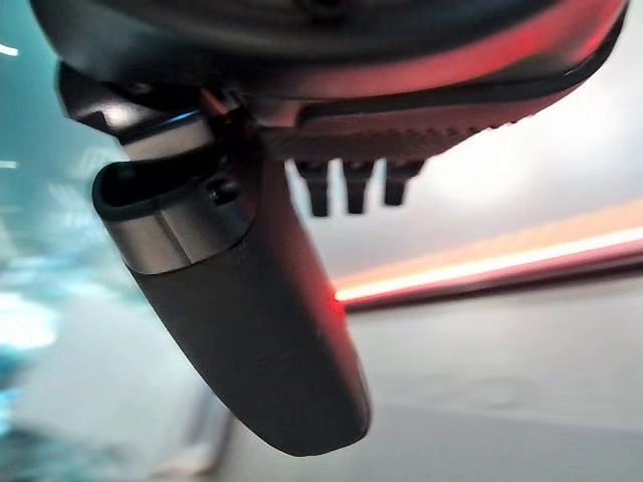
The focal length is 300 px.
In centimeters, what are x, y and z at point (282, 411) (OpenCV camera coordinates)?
(-1.2, 5.1, 9.6)

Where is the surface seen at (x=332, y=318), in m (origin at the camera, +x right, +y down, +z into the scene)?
(0.003, 0.020, 0.090)

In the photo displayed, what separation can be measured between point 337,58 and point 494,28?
0.02 meters

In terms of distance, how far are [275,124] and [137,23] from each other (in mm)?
28

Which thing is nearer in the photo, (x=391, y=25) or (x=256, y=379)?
(x=391, y=25)

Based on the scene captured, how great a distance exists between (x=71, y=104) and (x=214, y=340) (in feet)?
0.18

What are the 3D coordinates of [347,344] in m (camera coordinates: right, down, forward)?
(0.008, 0.030, 0.096)

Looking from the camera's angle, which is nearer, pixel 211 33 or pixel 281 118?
pixel 211 33

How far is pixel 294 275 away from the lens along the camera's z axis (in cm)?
7.5

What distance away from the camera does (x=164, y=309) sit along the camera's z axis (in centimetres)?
7.1

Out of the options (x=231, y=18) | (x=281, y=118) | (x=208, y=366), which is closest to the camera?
(x=231, y=18)

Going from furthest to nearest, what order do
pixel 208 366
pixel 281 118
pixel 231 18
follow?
pixel 208 366 → pixel 281 118 → pixel 231 18

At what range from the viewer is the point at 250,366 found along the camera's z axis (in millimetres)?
83

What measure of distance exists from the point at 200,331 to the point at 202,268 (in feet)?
0.07

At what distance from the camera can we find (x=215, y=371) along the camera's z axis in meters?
0.08

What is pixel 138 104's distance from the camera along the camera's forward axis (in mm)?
50

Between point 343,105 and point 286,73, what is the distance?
0.01 metres

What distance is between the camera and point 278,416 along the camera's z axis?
0.319 ft

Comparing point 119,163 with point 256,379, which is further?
point 256,379

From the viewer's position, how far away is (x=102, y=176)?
0.06 meters

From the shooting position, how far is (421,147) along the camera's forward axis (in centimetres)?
6.9

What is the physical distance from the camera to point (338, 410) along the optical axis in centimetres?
9.9
